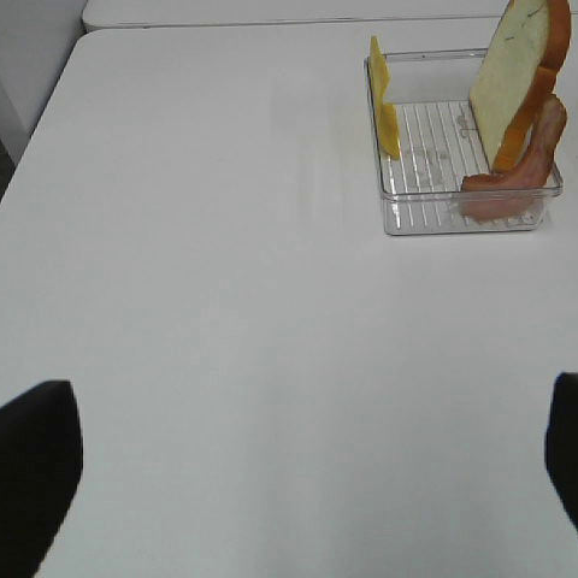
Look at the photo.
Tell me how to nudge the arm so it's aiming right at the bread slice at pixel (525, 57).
170 millimetres right and 57 millimetres up
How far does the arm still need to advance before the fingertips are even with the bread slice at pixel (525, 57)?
about 385 millimetres
